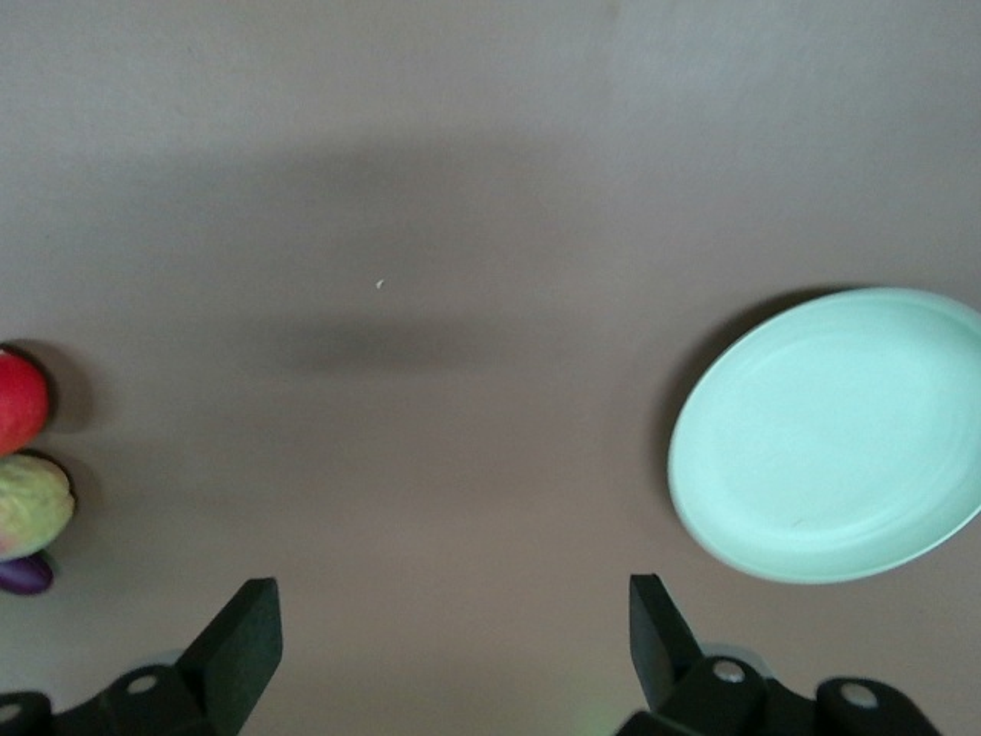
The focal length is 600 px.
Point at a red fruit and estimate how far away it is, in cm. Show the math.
Position in the image: (22, 382)
Opposite edges: (24, 359), (24, 445)
Apparent size = 445 − 359 = 86 px
True size ≈ 6.1 cm
Distance = focal length × true size ÷ apparent size = 600 × 6.1 ÷ 86 = 42.6 cm
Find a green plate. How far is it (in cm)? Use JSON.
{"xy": [825, 451], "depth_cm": 41.8}
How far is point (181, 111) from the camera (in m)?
0.359
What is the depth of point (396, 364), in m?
0.417
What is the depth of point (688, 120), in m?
0.343
